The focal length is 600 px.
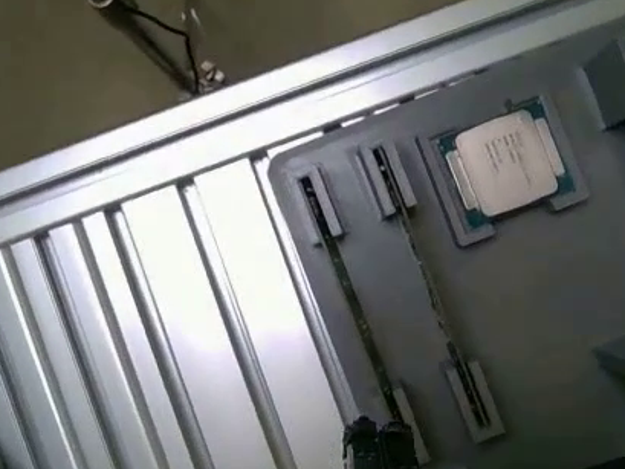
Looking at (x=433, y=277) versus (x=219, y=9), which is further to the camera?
(x=219, y=9)

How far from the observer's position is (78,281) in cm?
30.5

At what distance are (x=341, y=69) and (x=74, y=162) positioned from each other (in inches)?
5.57

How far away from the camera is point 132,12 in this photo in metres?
0.520

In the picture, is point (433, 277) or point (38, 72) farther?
point (38, 72)

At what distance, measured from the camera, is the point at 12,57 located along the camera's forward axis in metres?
1.215

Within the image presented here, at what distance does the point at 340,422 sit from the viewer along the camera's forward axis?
29.4 centimetres

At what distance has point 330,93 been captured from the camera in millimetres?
306

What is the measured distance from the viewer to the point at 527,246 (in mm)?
284

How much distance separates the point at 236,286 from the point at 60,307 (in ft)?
0.298

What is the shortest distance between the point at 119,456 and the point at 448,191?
0.209m

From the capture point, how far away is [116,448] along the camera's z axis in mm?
300

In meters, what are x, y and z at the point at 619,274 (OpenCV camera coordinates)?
(0.146, 0.019, 0.281)

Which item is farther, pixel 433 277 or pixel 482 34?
pixel 482 34

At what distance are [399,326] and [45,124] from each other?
3.626 ft

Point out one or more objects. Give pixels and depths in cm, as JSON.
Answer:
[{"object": "grey tray", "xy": [558, 301], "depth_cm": 28.2}, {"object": "processor chip", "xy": [506, 162], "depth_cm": 27.5}]

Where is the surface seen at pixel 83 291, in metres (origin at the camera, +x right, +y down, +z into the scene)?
(-0.115, 0.029, 0.304)

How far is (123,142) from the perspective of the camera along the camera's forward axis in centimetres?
30.6
